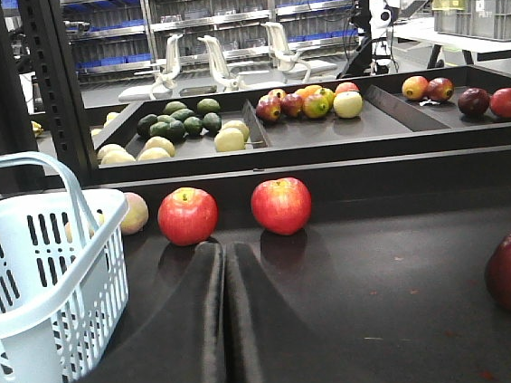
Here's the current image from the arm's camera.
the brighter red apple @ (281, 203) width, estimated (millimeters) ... 95
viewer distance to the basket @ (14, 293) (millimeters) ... 608
